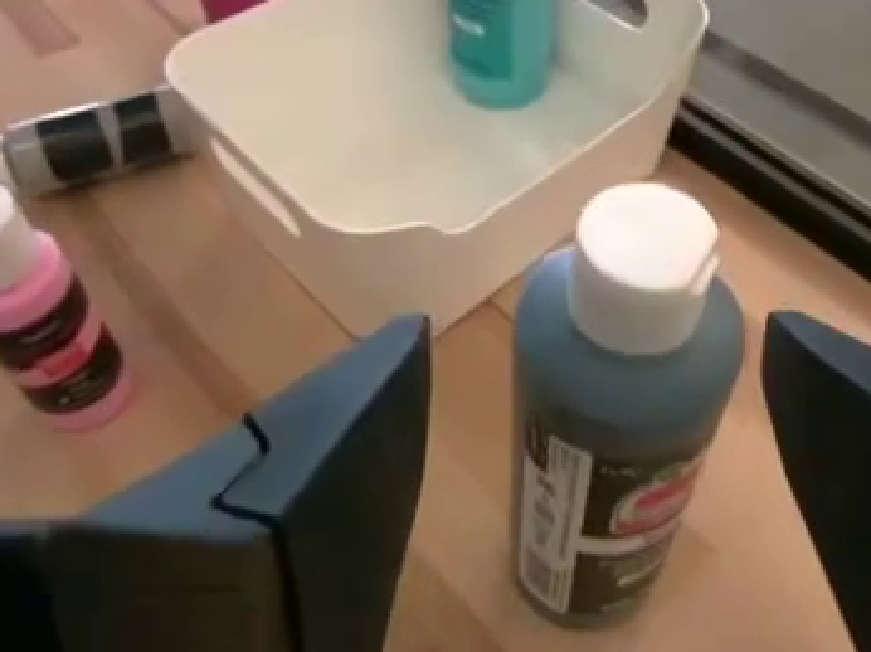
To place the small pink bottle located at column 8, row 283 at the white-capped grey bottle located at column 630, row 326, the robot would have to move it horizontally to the right in the image.
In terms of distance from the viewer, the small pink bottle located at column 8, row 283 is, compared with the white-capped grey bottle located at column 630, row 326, farther.
